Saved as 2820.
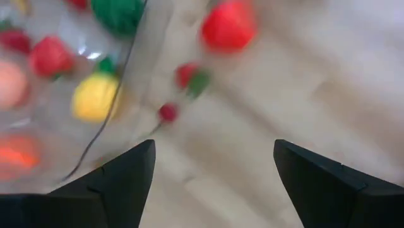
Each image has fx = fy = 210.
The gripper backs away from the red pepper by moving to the right.
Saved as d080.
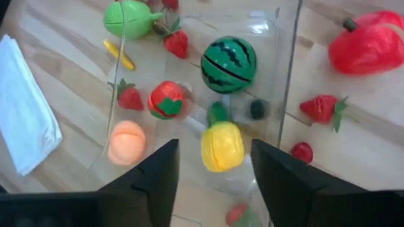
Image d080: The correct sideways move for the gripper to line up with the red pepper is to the right.
